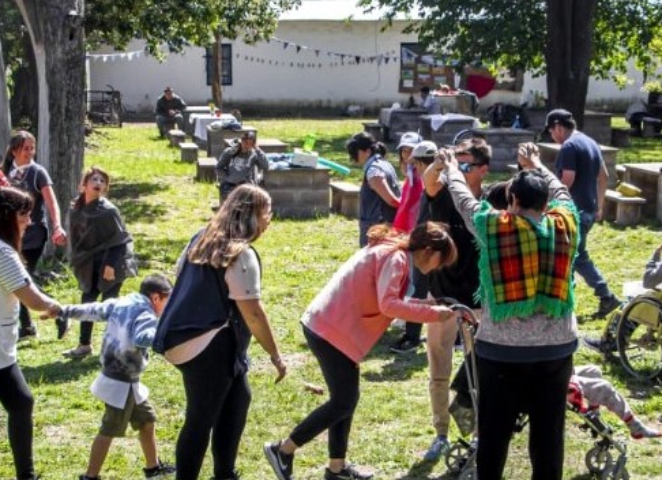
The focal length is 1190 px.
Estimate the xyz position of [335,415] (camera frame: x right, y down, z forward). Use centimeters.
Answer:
(3, 91, 623)

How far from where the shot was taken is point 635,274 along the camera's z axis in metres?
12.1

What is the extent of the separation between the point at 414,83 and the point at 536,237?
33420 mm

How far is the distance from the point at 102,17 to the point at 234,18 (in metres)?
3.53

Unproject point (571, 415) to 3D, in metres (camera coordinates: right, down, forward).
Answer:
(1.54, 1.12, 7.62)

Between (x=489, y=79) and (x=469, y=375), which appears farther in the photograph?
(x=489, y=79)

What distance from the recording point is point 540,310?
5.60m

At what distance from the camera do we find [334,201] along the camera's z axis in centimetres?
1678

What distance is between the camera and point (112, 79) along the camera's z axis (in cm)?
3762

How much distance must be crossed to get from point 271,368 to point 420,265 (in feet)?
10.8

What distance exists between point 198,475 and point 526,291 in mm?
1950

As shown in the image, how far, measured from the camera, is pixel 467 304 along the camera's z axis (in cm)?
694

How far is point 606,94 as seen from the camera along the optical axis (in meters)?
38.0

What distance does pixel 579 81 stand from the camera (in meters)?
24.0

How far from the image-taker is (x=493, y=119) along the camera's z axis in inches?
1020

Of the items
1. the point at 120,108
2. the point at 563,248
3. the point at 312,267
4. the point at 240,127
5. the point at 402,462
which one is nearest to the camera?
the point at 563,248

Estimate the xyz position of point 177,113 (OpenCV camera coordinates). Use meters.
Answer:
(-3.87, -3.18, 30.21)

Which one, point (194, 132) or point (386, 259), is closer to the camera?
point (386, 259)

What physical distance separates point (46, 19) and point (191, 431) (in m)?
8.44

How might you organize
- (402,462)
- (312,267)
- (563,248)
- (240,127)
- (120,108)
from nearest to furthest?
1. (563,248)
2. (402,462)
3. (312,267)
4. (240,127)
5. (120,108)

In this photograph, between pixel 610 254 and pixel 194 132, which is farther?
pixel 194 132

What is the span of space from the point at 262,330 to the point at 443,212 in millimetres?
2243

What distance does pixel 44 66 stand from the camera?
43.6ft
